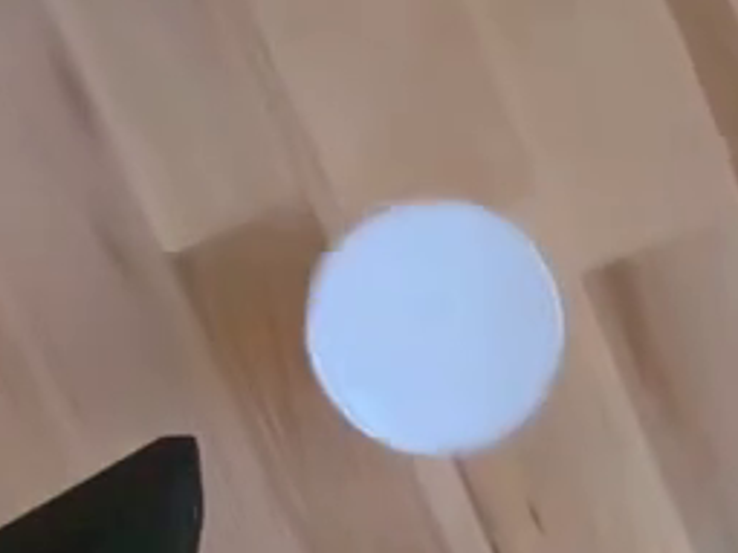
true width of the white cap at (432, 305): 4 cm
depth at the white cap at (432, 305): 16 cm
